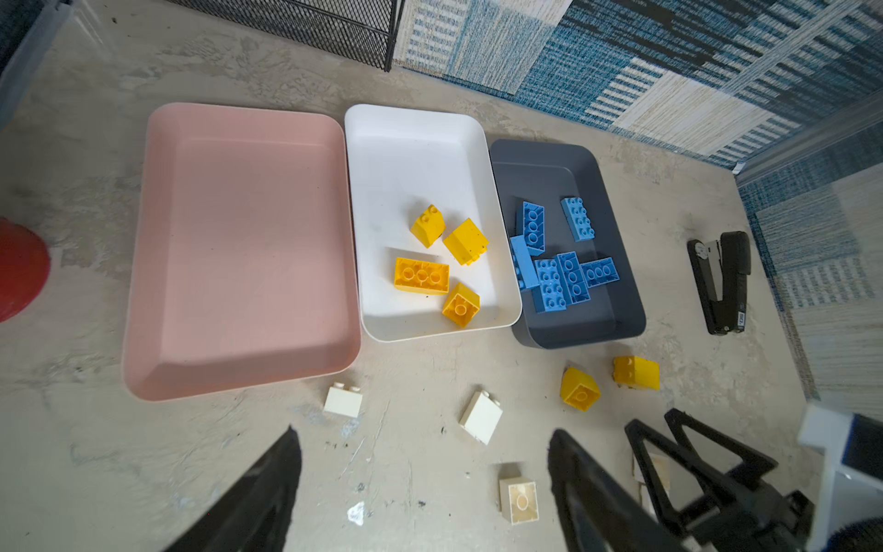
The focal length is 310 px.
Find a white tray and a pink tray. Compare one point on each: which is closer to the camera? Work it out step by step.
White tray: at (418, 156), depth ≈ 42.6 cm
Pink tray: at (243, 300), depth ≈ 31.2 cm
Compare the depths: 31.2 < 42.6
Answer: pink tray
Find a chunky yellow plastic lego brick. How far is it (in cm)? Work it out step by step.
Position in the image: (421, 277)
Edge pixels: (394, 273), (449, 281)
Span in pixels = √((449 - 394)² + (281 - 273)²) = 56 px
True span ≈ 6.5 cm
Distance from the camera = focal length · true span / span in pixels = 310 · 6.5 / 56 = 36.0 cm
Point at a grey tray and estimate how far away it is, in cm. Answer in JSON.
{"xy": [544, 173], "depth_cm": 48.4}
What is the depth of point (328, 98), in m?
0.417
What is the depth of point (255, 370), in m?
0.297
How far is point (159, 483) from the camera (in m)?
0.256
